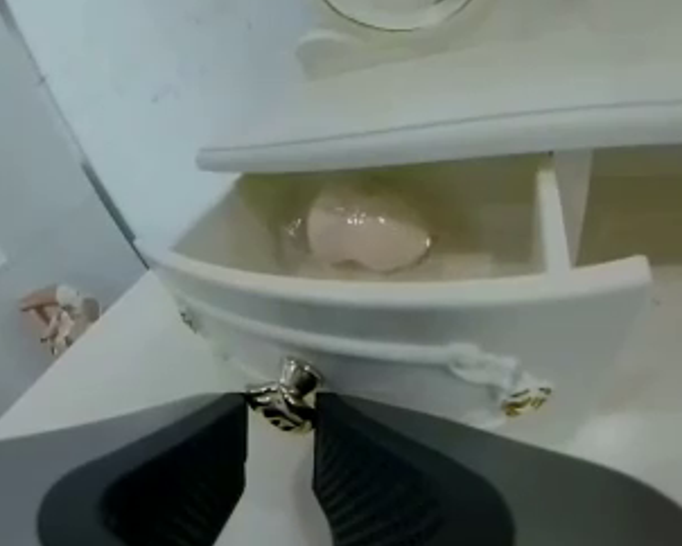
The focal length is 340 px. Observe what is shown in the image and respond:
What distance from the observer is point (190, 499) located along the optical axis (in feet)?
0.25

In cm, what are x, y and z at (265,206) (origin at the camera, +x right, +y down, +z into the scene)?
(-3.9, -3.5, 17.4)

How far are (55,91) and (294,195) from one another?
27.32 inches

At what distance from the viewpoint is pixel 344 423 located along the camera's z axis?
89 mm

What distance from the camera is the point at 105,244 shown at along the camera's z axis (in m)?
0.67

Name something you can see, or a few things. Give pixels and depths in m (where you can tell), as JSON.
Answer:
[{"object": "small gold knob", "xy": [287, 391]}, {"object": "drawer", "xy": [403, 312], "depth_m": 0.098}]

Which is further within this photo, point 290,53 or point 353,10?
point 290,53

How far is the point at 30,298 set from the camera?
0.52 m

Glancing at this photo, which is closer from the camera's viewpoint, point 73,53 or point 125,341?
point 125,341

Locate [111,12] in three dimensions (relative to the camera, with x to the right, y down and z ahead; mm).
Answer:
(-294, -345, 311)

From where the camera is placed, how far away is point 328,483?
10.1 cm

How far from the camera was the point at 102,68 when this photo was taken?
1.277 feet

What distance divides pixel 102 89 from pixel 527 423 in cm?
64.6

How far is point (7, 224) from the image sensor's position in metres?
0.47

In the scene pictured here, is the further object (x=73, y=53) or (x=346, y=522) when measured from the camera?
(x=73, y=53)

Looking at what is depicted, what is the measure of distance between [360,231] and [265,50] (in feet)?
0.82

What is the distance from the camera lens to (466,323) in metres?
0.08

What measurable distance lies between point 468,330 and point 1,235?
78.7cm
